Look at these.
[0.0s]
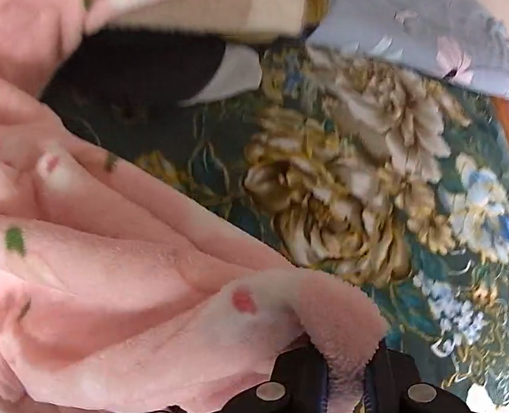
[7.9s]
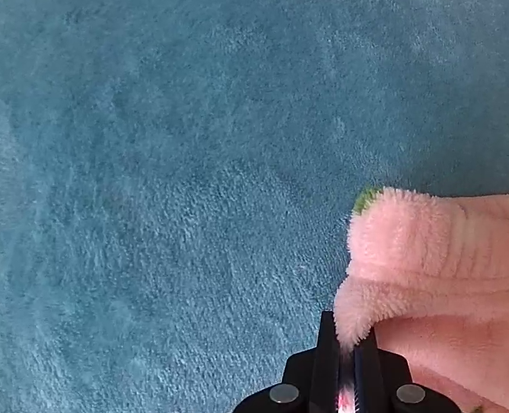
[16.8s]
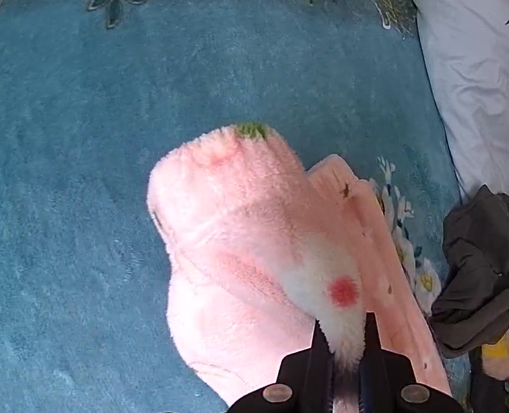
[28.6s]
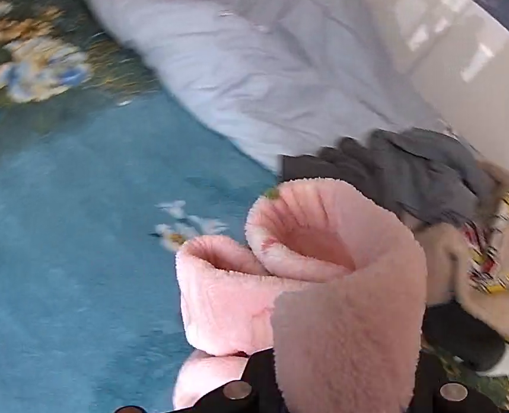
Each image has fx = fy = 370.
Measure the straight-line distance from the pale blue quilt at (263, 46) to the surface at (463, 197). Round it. It's about 43 cm.
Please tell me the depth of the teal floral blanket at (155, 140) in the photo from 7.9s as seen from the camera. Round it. The teal floral blanket at (155, 140) in the photo from 7.9s sits about 12 cm away.
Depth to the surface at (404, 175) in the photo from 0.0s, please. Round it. Depth: 44 cm.
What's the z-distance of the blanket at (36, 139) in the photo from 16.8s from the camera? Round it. That's 19 cm.
